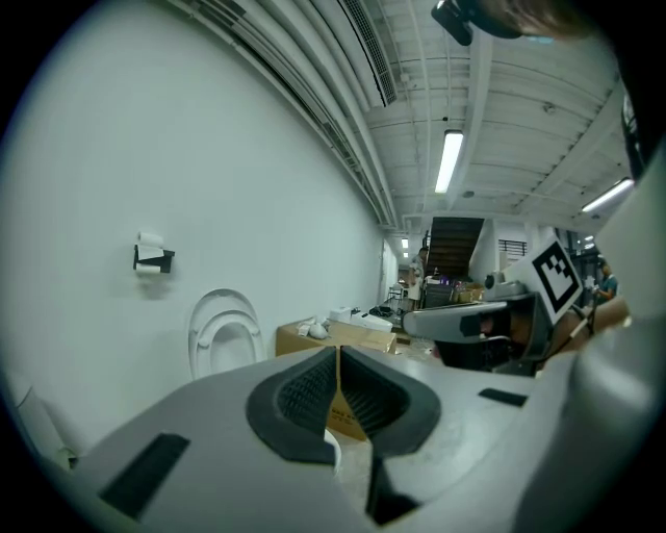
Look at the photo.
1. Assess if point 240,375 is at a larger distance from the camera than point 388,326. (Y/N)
N
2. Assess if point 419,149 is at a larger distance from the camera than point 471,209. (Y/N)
N
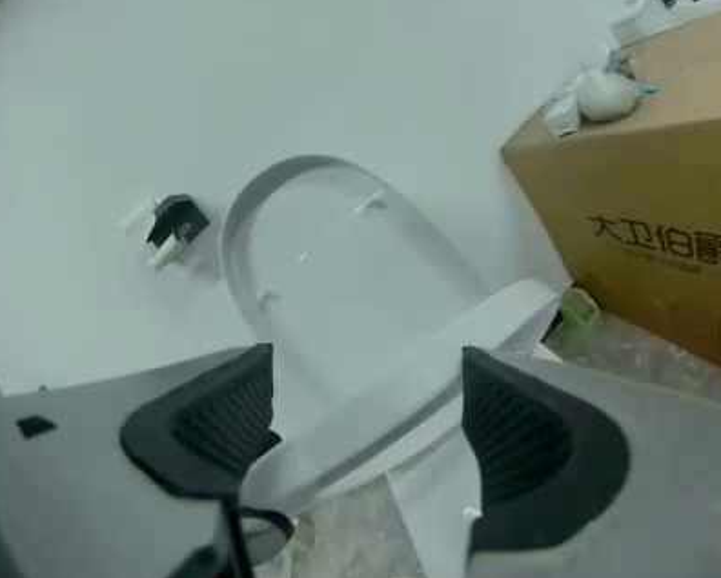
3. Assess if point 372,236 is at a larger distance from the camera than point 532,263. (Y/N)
N
